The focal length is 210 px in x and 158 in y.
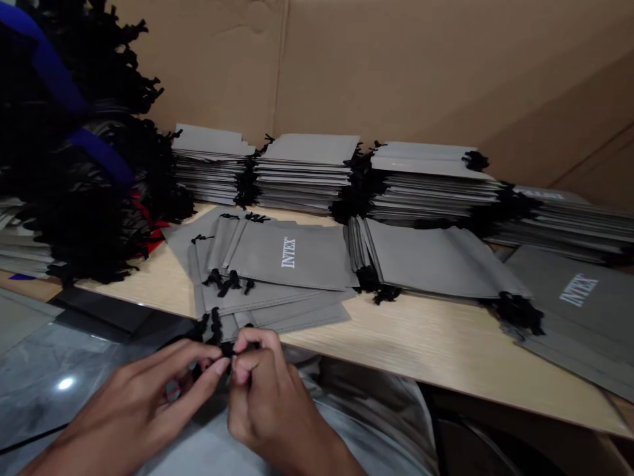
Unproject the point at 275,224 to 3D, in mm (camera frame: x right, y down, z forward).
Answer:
(-85, -38, 423)

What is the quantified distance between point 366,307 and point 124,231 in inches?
15.10

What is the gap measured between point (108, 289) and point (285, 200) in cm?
37.2

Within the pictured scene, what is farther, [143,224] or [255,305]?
[143,224]

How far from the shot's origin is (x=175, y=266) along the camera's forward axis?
285 millimetres

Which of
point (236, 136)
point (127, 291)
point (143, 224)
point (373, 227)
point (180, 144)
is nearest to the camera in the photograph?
point (127, 291)

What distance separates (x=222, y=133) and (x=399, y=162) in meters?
0.448

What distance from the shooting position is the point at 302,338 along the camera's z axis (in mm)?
256

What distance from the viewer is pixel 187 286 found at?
26.4 cm

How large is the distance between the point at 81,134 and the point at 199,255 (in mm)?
238

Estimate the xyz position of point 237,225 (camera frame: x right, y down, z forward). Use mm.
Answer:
(-150, -32, 372)

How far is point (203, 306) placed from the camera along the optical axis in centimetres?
23.0

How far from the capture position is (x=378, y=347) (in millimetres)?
272

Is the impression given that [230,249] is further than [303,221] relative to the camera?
No

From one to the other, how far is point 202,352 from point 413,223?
0.478 metres

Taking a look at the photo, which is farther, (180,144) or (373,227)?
(180,144)

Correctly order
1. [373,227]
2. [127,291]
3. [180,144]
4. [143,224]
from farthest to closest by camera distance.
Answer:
1. [180,144]
2. [373,227]
3. [143,224]
4. [127,291]

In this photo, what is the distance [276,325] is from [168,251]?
236 millimetres

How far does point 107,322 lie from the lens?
57.7cm

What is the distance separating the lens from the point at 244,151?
0.543 meters

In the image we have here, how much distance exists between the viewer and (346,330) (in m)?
0.277

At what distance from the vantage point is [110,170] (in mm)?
210

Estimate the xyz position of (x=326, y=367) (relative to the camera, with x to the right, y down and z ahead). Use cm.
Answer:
(1.4, 33.3, 42.5)
